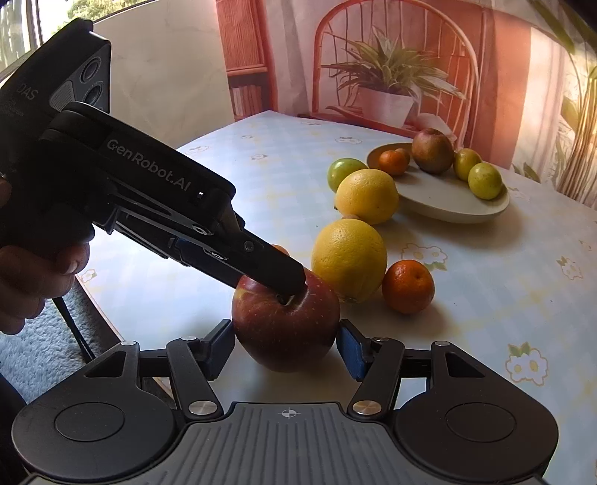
### If I drew a straight line from the surface at x=68, y=138 to the surface at x=329, y=76, how long would it be?
(1) 1523 mm
(2) 693 mm
(2)

### Estimate the real-world distance between the surface at x=181, y=257 and the surface at x=300, y=159.
(1) 177 mm
(2) 284 mm
(2)

### Give me the range from the camera to the surface at x=181, y=257.
(1) 297 mm
(2) 177 mm
(3) 64 mm
(4) 106 mm
(2)

### What depth would a depth sensor at the camera report for the surface at x=329, y=76?
(1) 5599 mm
(2) 586 mm
(3) 2638 mm
(4) 1243 mm
(2)

